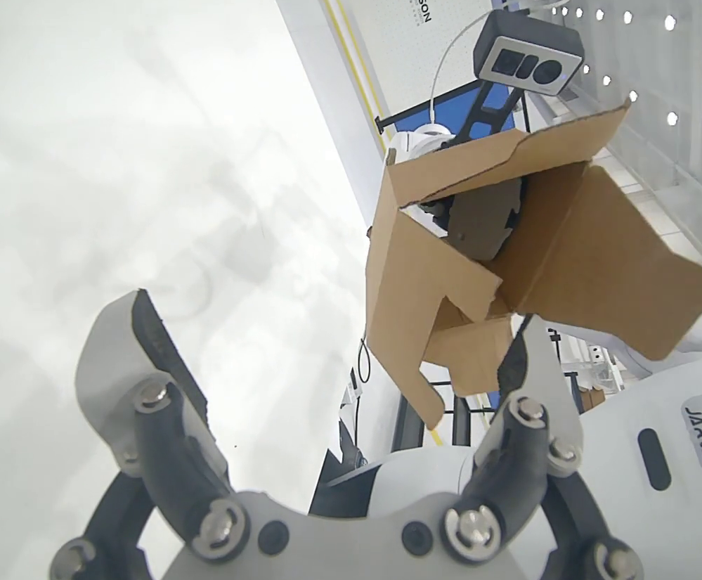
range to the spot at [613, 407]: 42.6 centimetres
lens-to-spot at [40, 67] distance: 23.3 centimetres
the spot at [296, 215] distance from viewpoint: 52.3 centimetres
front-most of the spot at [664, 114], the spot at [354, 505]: the spot at [354, 505]
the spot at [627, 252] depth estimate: 12.4 centimetres
